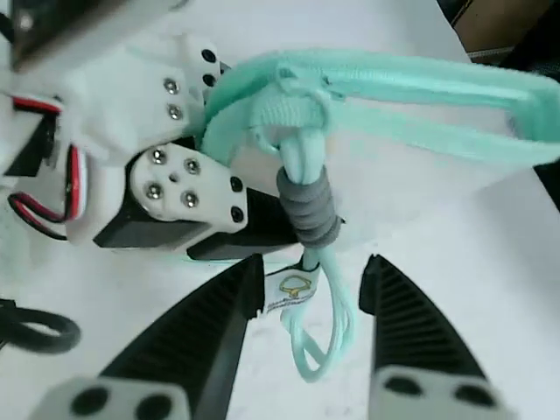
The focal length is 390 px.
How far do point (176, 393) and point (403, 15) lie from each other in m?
0.514

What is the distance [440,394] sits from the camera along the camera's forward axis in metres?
0.075

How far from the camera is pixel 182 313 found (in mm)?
104

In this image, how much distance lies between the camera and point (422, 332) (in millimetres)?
96

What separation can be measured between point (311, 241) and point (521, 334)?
31.1 centimetres

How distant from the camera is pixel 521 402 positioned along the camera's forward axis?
1.115ft

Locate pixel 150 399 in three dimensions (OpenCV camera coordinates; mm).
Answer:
(-26, 35, 74)

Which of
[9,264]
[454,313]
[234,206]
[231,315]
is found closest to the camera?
[231,315]

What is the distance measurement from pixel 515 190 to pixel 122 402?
460mm

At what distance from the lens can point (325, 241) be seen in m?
0.157

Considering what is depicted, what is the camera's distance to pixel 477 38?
3.384ft

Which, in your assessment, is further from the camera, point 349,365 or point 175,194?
point 349,365

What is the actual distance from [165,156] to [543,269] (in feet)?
1.355

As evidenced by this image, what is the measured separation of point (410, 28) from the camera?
47.7cm

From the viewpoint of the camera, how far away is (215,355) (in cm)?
9.1

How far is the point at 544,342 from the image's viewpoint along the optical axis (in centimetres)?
37.2

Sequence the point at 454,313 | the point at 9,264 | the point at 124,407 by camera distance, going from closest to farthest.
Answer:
the point at 124,407 → the point at 9,264 → the point at 454,313

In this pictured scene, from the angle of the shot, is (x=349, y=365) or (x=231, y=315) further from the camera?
(x=349, y=365)

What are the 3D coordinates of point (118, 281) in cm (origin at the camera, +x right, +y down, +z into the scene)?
(-11.7, 4.8, 27.0)

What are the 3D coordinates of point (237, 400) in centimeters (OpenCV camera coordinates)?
(-3.5, 12.8, 26.8)

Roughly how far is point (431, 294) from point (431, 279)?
1.4 centimetres

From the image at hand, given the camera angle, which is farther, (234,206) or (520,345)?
(520,345)

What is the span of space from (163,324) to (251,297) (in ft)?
0.111
